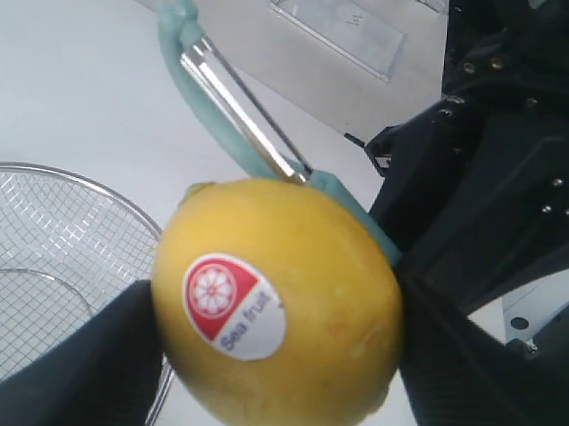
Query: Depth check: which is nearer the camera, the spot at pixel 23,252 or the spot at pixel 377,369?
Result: the spot at pixel 377,369
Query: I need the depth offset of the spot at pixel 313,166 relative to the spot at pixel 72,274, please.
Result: 28.4 cm
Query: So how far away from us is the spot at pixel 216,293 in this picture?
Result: 9.3 cm
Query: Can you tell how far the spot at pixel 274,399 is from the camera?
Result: 9.7 cm
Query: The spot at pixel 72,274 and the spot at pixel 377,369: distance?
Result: 31.3 cm
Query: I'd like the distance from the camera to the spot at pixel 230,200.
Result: 10.3 cm
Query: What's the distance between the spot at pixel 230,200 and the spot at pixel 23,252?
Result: 30.5 cm
